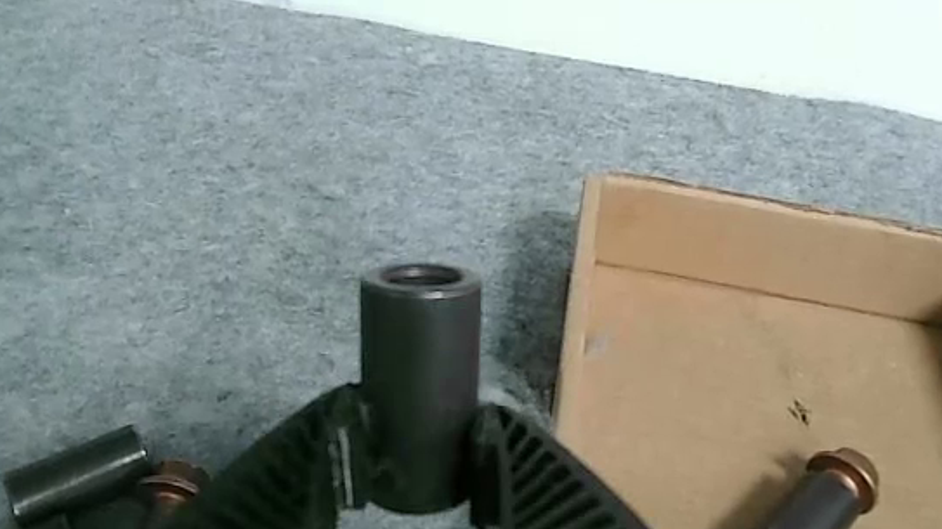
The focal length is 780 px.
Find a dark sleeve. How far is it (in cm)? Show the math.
Position in the image: (418, 354)
Opposite edges: (412, 514), (422, 265)
Apparent size = √((422 − 412)² + (514 − 265)²) = 249 px
True size ≈ 4.0 cm
Distance from the camera = focal length × true size ÷ apparent size = 780 × 4.0 ÷ 249 = 12.5 cm
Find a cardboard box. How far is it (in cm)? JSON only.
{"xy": [786, 255], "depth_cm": 29.3}
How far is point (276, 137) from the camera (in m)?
0.36
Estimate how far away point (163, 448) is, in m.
0.23
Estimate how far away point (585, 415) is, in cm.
25.5
